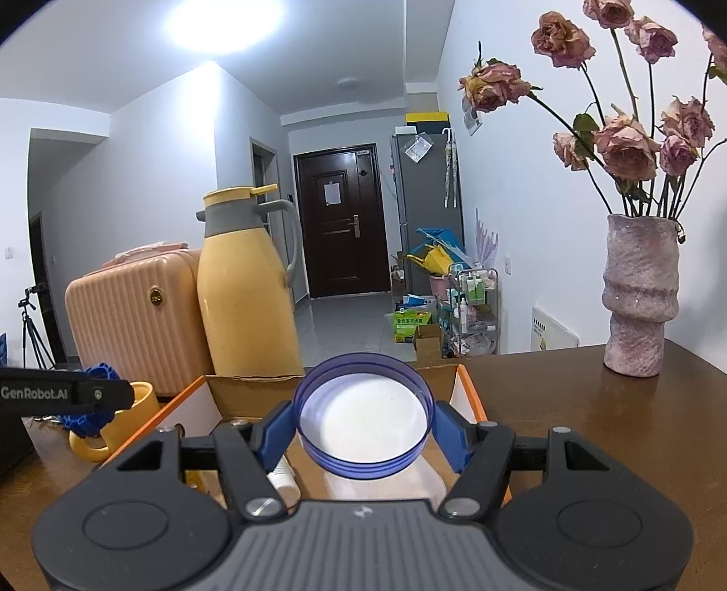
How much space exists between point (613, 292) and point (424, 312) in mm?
2320

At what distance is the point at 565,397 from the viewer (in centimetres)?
39.1

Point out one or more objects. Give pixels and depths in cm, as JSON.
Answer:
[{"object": "translucent blue lid", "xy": [364, 415], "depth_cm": 14.7}]

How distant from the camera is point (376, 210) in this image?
14.550 ft

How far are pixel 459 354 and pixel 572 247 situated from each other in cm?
122.3

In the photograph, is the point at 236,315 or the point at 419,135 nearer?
the point at 236,315

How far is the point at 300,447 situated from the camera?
367 millimetres

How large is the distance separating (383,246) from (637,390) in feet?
14.360

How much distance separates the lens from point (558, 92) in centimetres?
76.6

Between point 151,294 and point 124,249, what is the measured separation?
306.0cm

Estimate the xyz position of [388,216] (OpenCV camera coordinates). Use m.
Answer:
(0.327, -1.523, 4.440)

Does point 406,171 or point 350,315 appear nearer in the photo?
point 406,171

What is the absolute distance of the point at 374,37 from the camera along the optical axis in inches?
85.04

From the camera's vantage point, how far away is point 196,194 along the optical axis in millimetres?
2444

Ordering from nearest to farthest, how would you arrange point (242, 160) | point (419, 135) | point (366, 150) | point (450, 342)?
point (450, 342) → point (419, 135) → point (242, 160) → point (366, 150)

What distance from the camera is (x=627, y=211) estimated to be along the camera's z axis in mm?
345

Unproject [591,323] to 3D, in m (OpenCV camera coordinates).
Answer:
(0.712, -0.017, 0.889)

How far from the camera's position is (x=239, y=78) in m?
2.577
